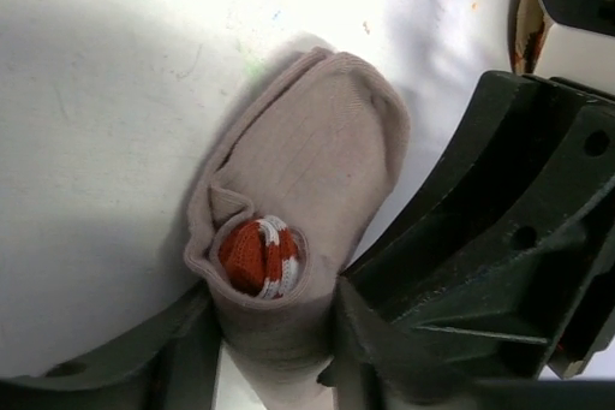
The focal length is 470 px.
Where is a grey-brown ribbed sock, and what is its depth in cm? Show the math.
Position in the image: (312, 156)
Edge pixels: (243, 373), (332, 53)
Apparent span = √((332 - 243)² + (373 - 53)²) = 332 px
Real span ≈ 11.0 cm
Depth = focal length · real span / apparent span = 470 · 11.0 / 332 = 15.6 cm
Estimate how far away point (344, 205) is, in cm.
17.5
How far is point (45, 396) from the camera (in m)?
0.04
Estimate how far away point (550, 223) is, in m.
0.14
